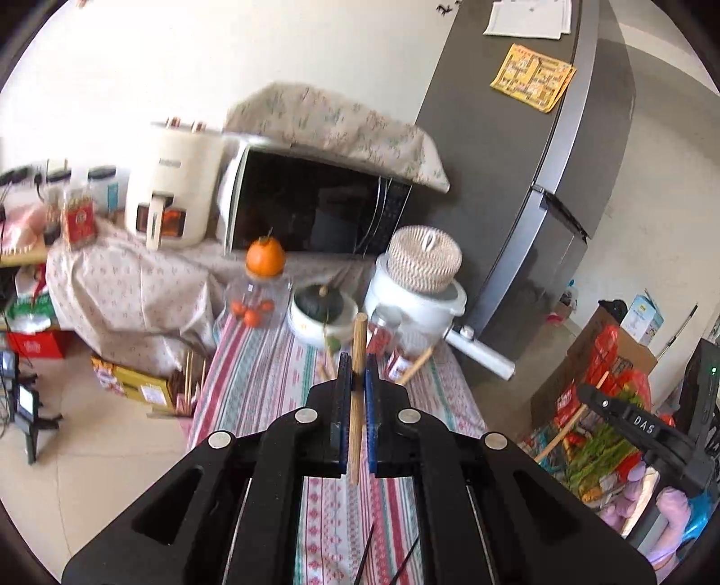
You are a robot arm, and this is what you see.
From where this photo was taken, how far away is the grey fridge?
59.7 cm
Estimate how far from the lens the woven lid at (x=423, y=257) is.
57.1 cm
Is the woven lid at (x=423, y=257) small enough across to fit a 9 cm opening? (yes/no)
No
